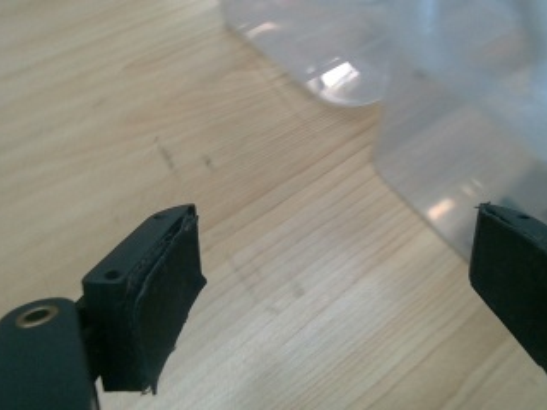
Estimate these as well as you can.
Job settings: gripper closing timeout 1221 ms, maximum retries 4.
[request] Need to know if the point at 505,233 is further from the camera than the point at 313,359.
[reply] No.
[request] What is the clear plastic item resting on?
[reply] The clear plastic item is resting on the light wood-grain surface.
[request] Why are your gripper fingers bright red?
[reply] They aren't red; they're black.
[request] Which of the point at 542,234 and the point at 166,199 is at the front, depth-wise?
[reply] The point at 542,234.
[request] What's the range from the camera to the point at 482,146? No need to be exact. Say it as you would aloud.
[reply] Fifteen centimetres.
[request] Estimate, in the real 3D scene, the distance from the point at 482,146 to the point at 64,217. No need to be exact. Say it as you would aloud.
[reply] Twenty-two centimetres.
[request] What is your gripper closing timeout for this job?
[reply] 1221 ms.
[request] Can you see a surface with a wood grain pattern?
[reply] Yes, I can.
